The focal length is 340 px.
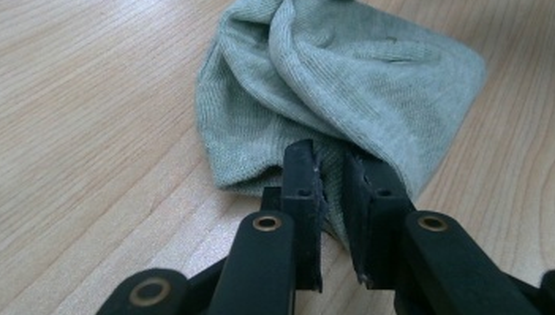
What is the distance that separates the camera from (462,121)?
0.13m

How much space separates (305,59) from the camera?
0.285 ft

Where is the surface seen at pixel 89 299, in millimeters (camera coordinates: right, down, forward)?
(-53, 40, 99)

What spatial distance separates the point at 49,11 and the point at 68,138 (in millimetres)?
68

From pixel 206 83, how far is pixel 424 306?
0.08 m

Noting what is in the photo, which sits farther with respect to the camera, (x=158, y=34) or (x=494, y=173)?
(x=158, y=34)

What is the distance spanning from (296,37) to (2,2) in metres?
0.14

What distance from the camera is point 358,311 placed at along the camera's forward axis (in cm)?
10.2

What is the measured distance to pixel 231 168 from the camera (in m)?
0.09

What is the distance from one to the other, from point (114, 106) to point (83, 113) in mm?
11

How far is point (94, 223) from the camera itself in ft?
0.36

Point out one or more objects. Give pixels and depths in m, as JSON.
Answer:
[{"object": "desk", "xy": [76, 79], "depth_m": 0.134}, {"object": "cloth", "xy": [337, 72], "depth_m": 0.087}]

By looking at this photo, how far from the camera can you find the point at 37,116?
125mm

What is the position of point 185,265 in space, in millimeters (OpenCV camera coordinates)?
(-27, 32, 105)

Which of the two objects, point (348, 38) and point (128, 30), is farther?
point (128, 30)

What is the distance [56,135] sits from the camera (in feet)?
0.40

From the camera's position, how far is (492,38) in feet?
0.54

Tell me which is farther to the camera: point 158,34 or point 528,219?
point 158,34
